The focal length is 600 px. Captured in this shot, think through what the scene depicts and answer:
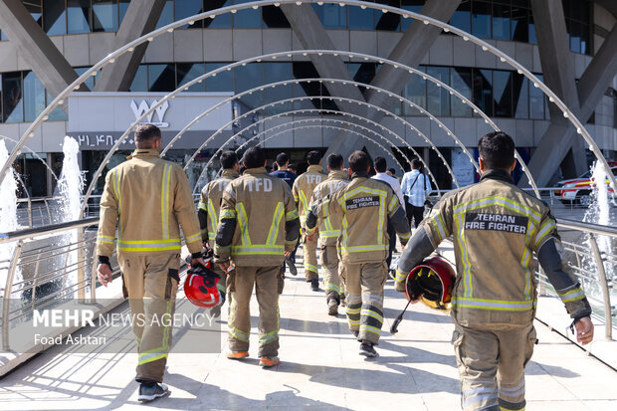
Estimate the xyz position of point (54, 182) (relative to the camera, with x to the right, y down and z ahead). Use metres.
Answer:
(-13.72, -1.24, 32.50)

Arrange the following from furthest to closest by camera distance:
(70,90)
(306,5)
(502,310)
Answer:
(306,5) → (70,90) → (502,310)

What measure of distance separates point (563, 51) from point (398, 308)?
24577mm

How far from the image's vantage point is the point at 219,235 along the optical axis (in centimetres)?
566

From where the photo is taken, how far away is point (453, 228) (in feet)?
11.6

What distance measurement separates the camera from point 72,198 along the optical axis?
25500 millimetres

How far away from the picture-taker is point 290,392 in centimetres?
493

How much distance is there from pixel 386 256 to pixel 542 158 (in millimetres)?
25795

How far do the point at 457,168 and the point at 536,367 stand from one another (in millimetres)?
28120

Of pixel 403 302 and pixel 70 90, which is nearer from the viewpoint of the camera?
pixel 70 90

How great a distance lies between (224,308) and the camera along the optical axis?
27.3ft

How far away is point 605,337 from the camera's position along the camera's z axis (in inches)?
233

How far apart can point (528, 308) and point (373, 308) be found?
8.94 ft

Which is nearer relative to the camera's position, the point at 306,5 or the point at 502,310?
the point at 502,310

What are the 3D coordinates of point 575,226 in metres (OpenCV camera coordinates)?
(2.78, 0.22, 6.26)

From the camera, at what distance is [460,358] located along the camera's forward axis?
3.45 m

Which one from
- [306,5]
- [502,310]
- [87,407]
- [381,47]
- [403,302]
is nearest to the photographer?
[502,310]

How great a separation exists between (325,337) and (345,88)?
1941 cm

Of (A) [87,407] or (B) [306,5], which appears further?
(B) [306,5]

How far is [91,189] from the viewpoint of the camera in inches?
352

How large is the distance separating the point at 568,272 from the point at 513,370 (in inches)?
25.2

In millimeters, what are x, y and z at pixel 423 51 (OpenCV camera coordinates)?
(5028, -6747, 26344)

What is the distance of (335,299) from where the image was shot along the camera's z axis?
26.0 feet
